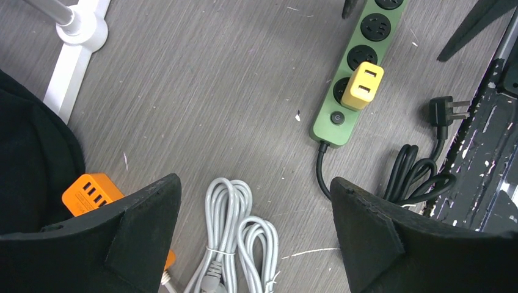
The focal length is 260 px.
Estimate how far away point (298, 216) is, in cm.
33.8
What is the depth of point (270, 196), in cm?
34.3
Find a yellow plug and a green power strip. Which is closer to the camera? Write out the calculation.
Yellow plug: pixel (366, 79), depth: about 27.1 cm
Green power strip: pixel (337, 118), depth: about 31.5 cm
Compare the depths: 27.1 < 31.5
Answer: yellow plug
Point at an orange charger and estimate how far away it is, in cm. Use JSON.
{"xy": [92, 192], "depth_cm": 32.9}
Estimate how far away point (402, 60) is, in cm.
34.8
